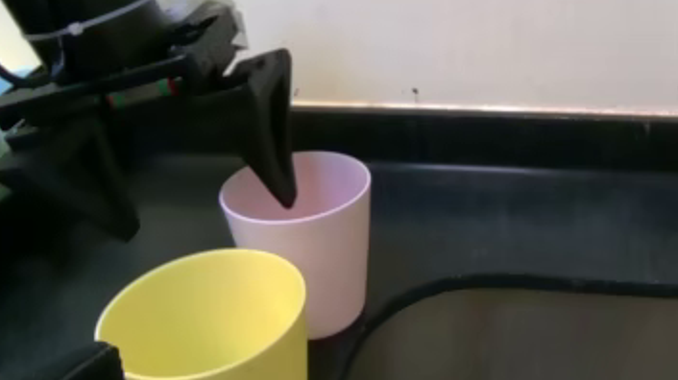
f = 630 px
[request] Please tell me the depth of the surface at (254,273) as seen from the camera.
[reply] I'd say 28 cm.
[request] Depth of the surface at (492,71) from the viewer?
[reply] I'd say 48 cm.
[request] From this vantage point, how far off is the surface at (321,302)?
[reply] That's 34 cm.
[request] Is the surface at (31,344) less than 26 cm out from the lens?
[reply] no
[request] Tell me if the surface at (484,283) is nearer to the camera than 80 cm.
[reply] yes
[request] Depth of the surface at (373,357) from the viewer?
[reply] Depth: 35 cm.
[request] In this picture, how far from the camera is the surface at (377,356)?
[reply] Depth: 36 cm.
